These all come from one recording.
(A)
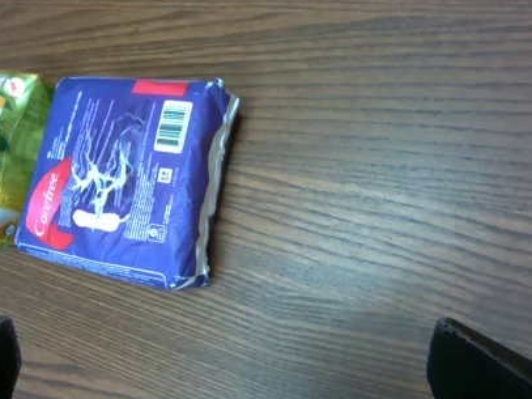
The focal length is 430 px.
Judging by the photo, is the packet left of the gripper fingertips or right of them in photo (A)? left
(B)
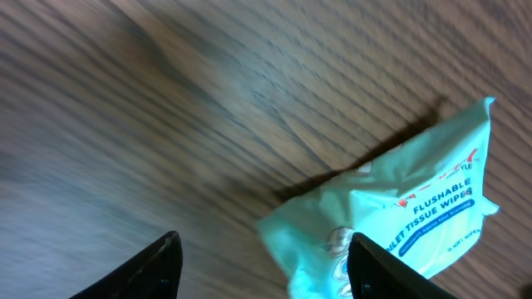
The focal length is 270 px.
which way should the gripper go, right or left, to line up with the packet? right
